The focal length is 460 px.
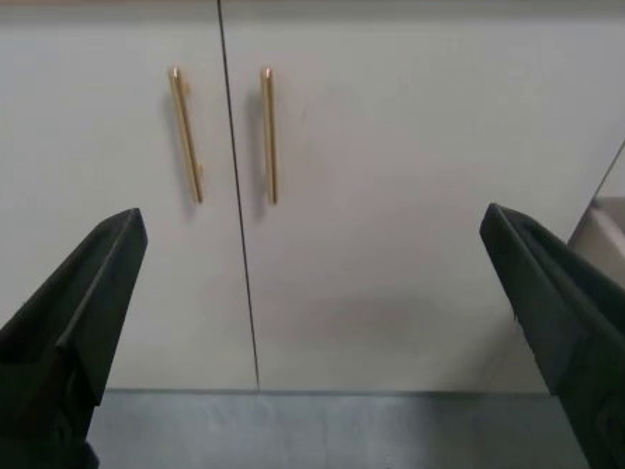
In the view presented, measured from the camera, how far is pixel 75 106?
1.418ft

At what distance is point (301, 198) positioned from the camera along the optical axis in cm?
52.8

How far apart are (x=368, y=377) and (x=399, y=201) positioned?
397 mm

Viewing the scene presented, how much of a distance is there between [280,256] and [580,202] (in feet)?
1.198

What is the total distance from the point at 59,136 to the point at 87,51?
0.104m

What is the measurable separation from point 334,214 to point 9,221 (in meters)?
0.390

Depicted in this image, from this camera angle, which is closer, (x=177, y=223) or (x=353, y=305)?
(x=177, y=223)

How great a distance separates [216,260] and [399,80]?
1.025 ft

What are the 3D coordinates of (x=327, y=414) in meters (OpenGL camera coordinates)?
(0.030, -0.362, -0.919)

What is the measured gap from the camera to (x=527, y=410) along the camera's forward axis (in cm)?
94.3

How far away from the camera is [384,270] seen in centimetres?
62.0

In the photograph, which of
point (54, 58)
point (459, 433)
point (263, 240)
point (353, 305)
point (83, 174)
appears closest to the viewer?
point (54, 58)

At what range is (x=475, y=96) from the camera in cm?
45.2

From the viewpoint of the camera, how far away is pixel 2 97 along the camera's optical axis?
16.57 inches

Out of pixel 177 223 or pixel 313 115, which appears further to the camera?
pixel 177 223

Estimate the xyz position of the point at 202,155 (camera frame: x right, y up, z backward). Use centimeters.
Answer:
(-11.6, 8.4, -48.1)

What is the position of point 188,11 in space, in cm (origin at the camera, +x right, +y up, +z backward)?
(-10.4, 18.7, -38.0)

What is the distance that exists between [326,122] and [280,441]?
0.667 meters

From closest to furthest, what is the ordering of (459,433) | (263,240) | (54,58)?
(54,58)
(263,240)
(459,433)

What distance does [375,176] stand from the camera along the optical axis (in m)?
0.512

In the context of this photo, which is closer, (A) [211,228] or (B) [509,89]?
(B) [509,89]

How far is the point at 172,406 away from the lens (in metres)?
0.911

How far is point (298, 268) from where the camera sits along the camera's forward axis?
2.000ft
